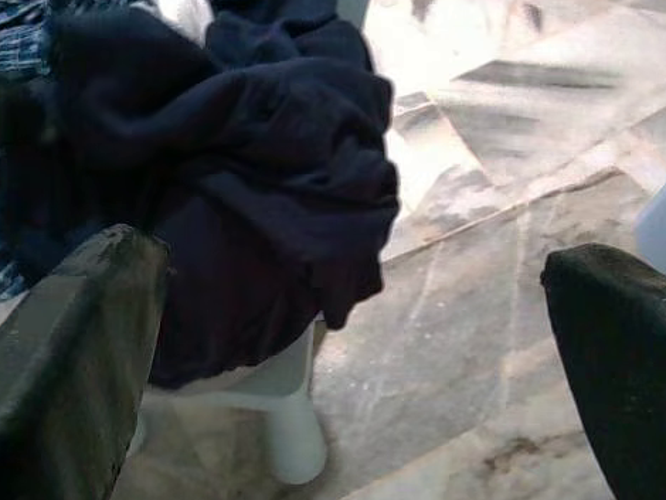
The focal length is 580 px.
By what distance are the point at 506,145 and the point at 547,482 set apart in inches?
25.14

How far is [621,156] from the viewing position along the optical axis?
116.6 centimetres

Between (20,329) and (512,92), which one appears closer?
(20,329)

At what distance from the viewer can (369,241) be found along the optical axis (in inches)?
13.60

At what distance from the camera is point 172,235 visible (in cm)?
29.5

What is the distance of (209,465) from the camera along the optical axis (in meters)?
0.811

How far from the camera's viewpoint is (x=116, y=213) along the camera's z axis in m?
0.296

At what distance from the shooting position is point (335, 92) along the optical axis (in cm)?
34.1

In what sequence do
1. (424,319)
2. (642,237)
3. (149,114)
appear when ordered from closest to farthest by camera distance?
(642,237)
(149,114)
(424,319)

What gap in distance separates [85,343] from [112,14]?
0.258 m

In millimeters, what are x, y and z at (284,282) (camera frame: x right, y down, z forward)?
(-28, 18, 324)

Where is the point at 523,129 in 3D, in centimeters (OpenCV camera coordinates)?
(38.8, -24.7, 119.7)

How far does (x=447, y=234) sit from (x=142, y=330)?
0.981 meters

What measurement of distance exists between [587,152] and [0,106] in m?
1.120

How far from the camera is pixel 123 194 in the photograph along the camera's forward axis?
29.6cm

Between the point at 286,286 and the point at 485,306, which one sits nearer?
the point at 286,286

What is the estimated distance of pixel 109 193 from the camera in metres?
0.295

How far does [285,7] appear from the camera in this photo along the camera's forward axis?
0.420m

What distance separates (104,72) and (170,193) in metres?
0.067

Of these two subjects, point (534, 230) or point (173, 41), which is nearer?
point (173, 41)

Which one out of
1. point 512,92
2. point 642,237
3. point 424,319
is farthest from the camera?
point 512,92

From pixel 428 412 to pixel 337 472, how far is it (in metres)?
0.159

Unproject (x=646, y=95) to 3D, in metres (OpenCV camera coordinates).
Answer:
(0.676, -0.334, 1.268)
